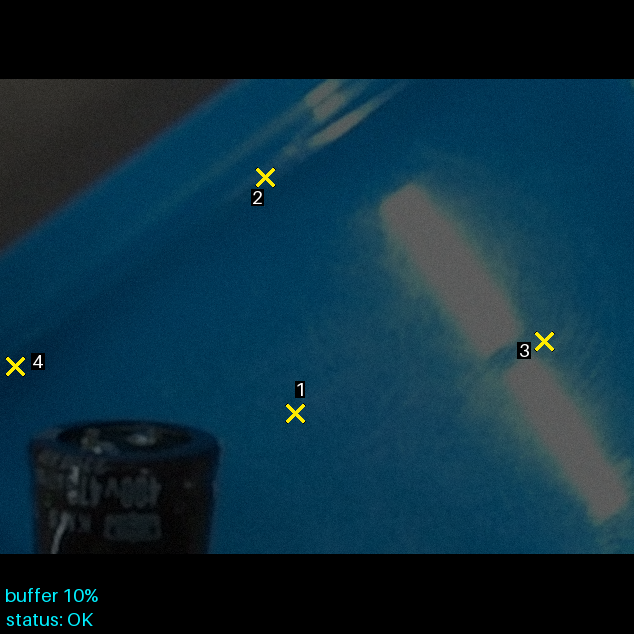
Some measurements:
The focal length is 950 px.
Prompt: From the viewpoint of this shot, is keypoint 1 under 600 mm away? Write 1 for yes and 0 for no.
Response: 1

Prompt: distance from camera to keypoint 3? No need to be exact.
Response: About 245 mm.

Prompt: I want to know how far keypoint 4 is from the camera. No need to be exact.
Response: Close to 222 mm.

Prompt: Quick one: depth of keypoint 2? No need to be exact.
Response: That's 219 mm.

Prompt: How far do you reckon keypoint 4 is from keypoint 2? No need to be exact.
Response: About 75 mm, straight-line.

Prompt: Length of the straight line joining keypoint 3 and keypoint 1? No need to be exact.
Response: My estimate is 64 mm.

